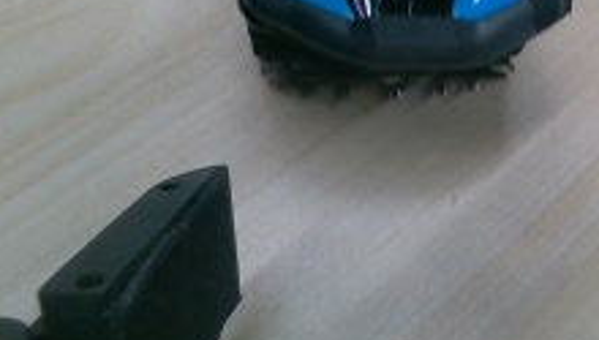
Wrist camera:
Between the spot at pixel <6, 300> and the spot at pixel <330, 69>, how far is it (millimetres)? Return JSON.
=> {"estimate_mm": 79}
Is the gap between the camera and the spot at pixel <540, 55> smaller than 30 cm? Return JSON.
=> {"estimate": true}
